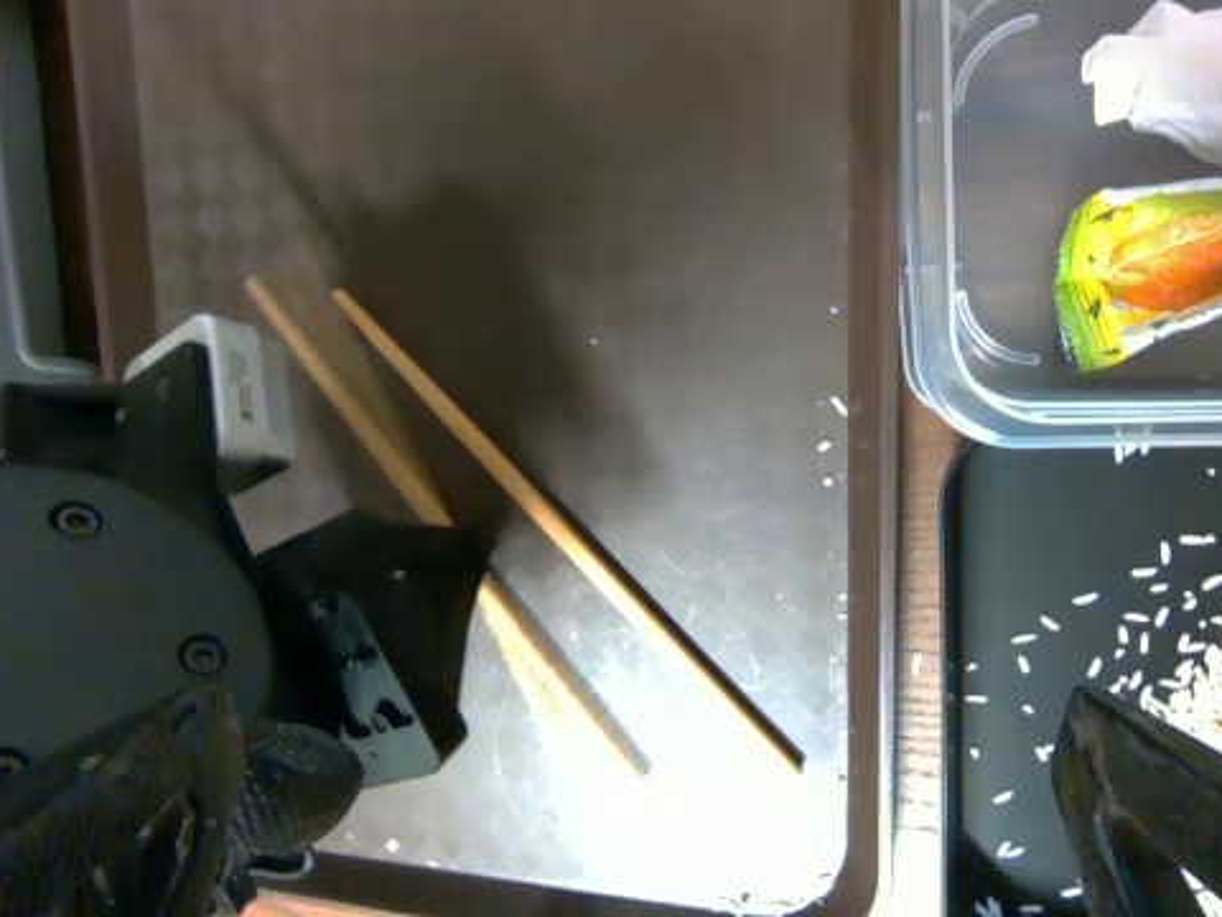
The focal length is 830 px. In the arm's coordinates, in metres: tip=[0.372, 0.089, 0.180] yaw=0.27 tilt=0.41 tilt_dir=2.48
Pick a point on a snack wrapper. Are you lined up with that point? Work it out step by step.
Snack wrapper: at (1185, 250)
Where the gripper would land: (781, 506)
Gap right in the picture ≈ 0.107 m
Gap up in the picture ≈ 0.077 m
Picture right, in the arm's axes = (cos(yaw), sin(yaw)) = (cos(0.27), sin(0.27)) = (0.964, 0.267)
Picture up, in the arm's axes = (-sin(yaw), cos(yaw)) = (-0.267, 0.964)
Move = gap right × picture right + gap up × picture up = 0.107 × (0.964, 0.267) + 0.077 × (-0.267, 0.964) = (0.083, 0.103) m
New position = tip + move = (0.372, 0.089) + (0.083, 0.103) = (0.455, 0.192) m
Distance to move = √(0.083² + 0.103²) = 0.132 m
Lined up (within 0.02 m)? 0.132 ≥ 0.02, so no
